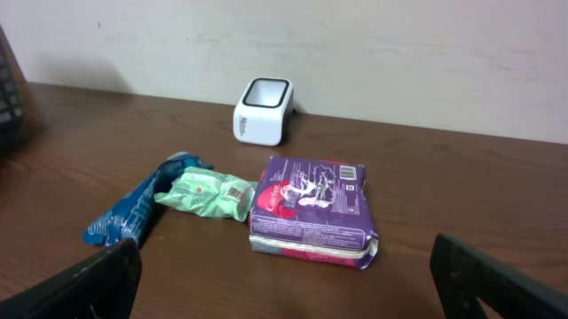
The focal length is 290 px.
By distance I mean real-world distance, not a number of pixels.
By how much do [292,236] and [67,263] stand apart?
23.3 cm

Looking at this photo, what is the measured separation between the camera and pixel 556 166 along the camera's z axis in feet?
1.438

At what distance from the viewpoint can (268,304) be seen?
0.254 metres

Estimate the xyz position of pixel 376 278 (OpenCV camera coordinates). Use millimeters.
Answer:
(92, 116, 276)

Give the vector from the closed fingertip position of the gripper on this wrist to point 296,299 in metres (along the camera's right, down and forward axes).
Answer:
(0.014, 0.092, 0.163)

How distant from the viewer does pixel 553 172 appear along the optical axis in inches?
16.72

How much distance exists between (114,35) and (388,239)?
0.738 metres

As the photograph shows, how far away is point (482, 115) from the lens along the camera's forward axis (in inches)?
20.38

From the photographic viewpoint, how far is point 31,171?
441mm

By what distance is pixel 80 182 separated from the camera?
1.351 ft

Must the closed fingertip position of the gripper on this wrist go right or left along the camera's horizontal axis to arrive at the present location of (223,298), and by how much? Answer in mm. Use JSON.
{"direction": "left", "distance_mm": 52}

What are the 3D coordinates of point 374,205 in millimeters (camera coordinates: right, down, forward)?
(120, 60, 368)

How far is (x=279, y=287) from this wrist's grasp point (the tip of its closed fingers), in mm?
193

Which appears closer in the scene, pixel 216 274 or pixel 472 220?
pixel 216 274

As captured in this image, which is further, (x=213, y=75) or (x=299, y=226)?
(x=213, y=75)

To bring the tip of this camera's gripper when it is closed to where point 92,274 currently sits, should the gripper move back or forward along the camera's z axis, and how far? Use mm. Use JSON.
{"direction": "back", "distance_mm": 24}

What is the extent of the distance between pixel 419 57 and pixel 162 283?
1.696 ft

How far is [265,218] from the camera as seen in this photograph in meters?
0.275

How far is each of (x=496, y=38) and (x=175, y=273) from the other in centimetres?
56.9

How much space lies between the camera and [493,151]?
478 mm

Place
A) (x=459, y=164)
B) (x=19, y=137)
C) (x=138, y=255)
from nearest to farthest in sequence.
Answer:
(x=138, y=255), (x=459, y=164), (x=19, y=137)

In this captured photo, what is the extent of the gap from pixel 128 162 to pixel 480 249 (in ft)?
1.610

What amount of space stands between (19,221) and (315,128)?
0.463m

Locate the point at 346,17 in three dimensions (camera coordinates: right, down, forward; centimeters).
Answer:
(11.5, -25.0, 50.7)

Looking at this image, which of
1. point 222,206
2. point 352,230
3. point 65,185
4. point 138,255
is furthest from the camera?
point 65,185

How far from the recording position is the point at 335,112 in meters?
0.604
